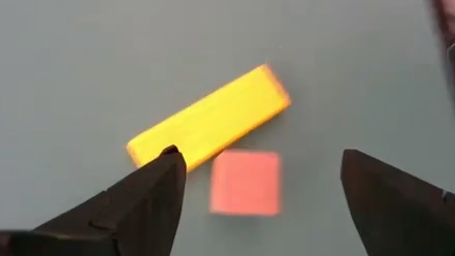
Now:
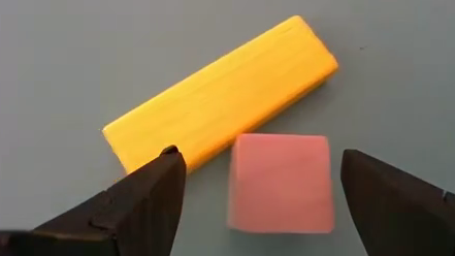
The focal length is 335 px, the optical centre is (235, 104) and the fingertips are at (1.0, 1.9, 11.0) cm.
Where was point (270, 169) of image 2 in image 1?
[242, 175]
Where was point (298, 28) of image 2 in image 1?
[265, 74]
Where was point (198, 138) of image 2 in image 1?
[194, 151]
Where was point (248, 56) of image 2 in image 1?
[230, 93]
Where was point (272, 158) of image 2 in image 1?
[244, 167]
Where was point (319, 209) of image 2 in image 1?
[271, 199]
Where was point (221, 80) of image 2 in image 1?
[211, 110]
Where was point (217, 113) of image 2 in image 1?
[207, 133]
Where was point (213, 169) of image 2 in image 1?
[200, 173]
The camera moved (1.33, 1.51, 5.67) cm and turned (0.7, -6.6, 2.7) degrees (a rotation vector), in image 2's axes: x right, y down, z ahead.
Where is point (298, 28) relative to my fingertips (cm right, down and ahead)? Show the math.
Same point in image 1: (265, 74)
Lens distortion: small
Corrected for the turn = (265, 74) rotated by (-0.7, 6.6, -2.7) degrees = (303, 75)
Shift in y = 75 - 28 = 47 px
Pixels from centre = 75 - 104 = -29 px
Depth = (focal length · move down - pixels from centre · move ahead) / shift = (335 · 1.51 - (-29) · 5.67) / 47 = (505.85 - (-164.43)) / 47 = 670.28 / 47 = 14.3 cm
Right of the camera = (x - centre x) · depth / focal length = (298 - 235) · 14.3 / 335 = 2.7 cm
Down from the camera = (y - centre y) · depth / focal length = (28 - 104) · 14.3 / 335 = -3.2 cm
From the fingertips = (right, down, depth) - fingertips = (2.7, -3.2, 14.3) - (1.0, 1.9, 11.0) = (1.7, -5.1, 3.3) cm
Between the fingers? no
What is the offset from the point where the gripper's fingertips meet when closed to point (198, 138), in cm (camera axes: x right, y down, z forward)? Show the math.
Same point in image 1: (194, 151)
Lens distortion: small
Corrected for the turn = (194, 151) rotated by (-0.7, 6.6, -2.7) degrees = (235, 156)
Shift in x = 235 - 198 = 37 px
Pixels from centre = 235 - 235 = 0 px
Depth = (focal length · move right - pixels from centre · move ahead) / shift = (335 · 1.33 - 0 · 5.67) / 37 = (445.55 - 0) / 37 = 445.55 / 37 = 12.0 cm
Right of the camera = (x - centre x) · depth / focal length = (198 - 235) · 12.0 / 335 = -1.3 cm
Down from the camera = (y - centre y) · depth / focal length = (138 - 104) · 12.0 / 335 = 1.2 cm
From the fingertips = (right, down, depth) - fingertips = (-1.3, 1.2, 12.0) - (1.0, 1.9, 11.0) = (-2.3, -0.7, 1.0) cm
Between the fingers? maybe
